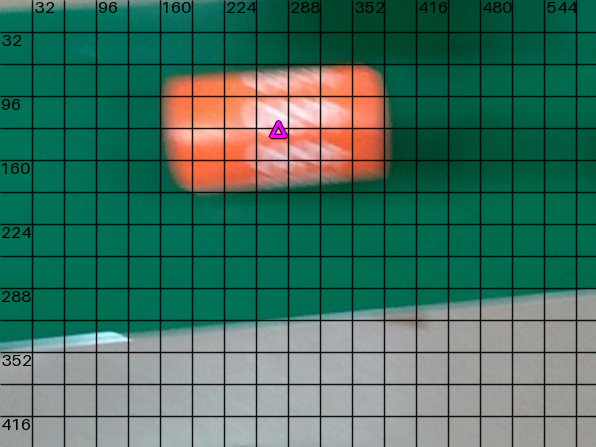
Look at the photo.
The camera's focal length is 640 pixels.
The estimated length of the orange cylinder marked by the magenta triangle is 0.081 meters.
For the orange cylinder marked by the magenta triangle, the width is 0.042 meters.
